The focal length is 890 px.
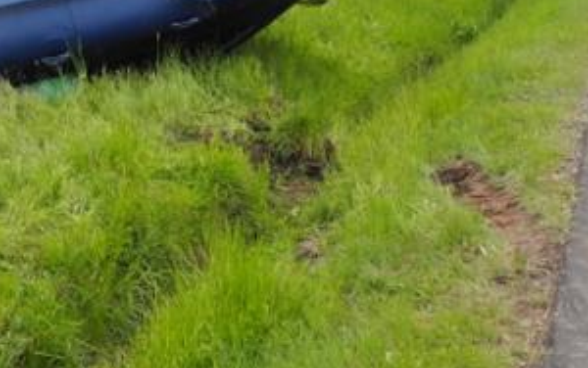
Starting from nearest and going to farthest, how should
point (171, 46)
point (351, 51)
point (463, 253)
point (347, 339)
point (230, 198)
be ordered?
1. point (347, 339)
2. point (463, 253)
3. point (230, 198)
4. point (171, 46)
5. point (351, 51)

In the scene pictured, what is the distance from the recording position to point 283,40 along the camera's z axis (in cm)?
794

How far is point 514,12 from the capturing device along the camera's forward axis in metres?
11.5

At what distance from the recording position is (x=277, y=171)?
19.5 ft

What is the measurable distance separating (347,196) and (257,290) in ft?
4.77

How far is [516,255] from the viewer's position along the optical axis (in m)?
4.31

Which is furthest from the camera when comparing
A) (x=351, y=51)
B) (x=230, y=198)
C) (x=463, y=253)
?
(x=351, y=51)

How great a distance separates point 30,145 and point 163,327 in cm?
176

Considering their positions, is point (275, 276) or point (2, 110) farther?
point (2, 110)

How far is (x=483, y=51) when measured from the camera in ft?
28.7

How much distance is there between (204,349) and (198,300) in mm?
336

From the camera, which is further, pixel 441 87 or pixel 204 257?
pixel 441 87

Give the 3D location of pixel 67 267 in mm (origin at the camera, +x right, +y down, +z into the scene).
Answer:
(-1035, 385, 3997)

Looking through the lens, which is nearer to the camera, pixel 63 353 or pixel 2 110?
pixel 63 353

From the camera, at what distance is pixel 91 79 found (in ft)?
20.2

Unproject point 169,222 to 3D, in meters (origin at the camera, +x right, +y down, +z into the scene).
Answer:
(-0.66, 0.20, 4.66)

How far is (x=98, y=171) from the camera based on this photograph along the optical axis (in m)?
4.76

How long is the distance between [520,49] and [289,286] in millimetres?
5463

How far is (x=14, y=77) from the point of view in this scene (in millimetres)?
5898

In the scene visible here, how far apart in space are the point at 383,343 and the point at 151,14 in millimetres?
3515

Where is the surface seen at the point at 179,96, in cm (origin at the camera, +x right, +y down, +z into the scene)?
(-79, -60, 604)

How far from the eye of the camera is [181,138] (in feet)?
18.6

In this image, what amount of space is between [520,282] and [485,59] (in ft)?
14.8
